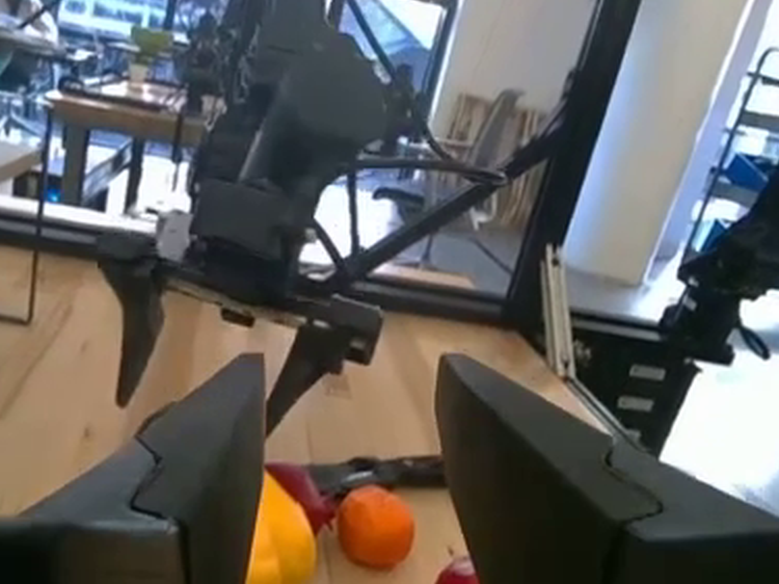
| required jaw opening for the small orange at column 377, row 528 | 4.1 centimetres |
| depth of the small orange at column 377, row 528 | 35.8 centimetres |
